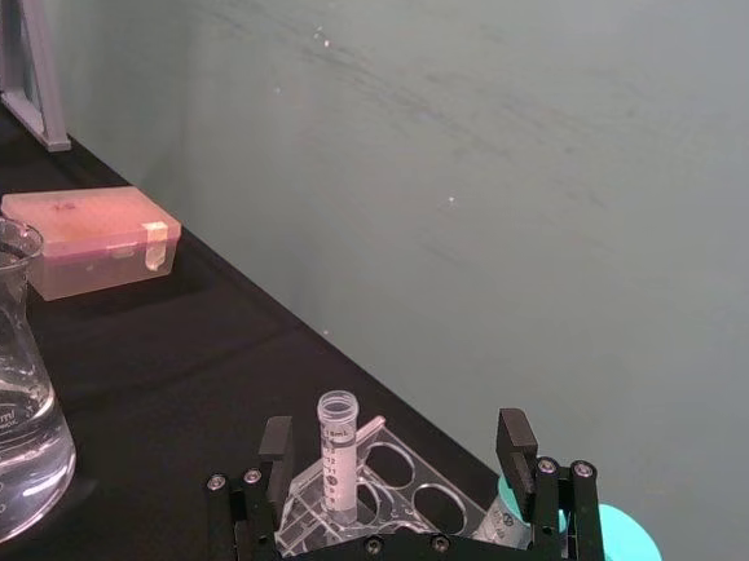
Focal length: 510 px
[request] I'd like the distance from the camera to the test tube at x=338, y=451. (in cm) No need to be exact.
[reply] 24
